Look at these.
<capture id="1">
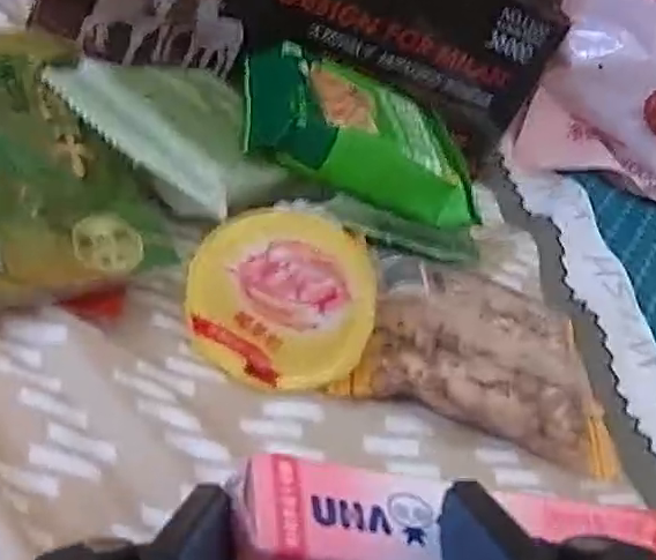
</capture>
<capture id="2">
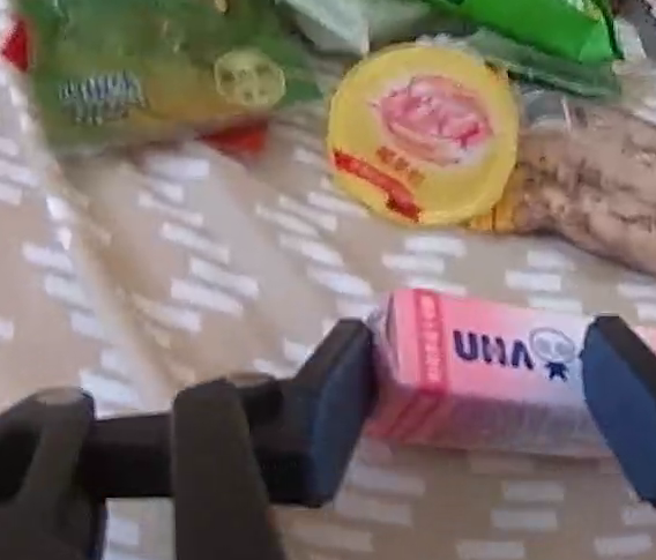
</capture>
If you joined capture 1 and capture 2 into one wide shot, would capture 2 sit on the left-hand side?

Yes

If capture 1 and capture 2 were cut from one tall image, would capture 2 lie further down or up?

Down

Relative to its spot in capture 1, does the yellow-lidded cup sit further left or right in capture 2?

Right

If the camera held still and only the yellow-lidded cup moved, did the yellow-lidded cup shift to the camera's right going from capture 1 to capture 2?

Yes

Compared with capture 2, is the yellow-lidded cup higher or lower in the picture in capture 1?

Lower

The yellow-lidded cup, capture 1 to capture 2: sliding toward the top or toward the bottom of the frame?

Toward the top

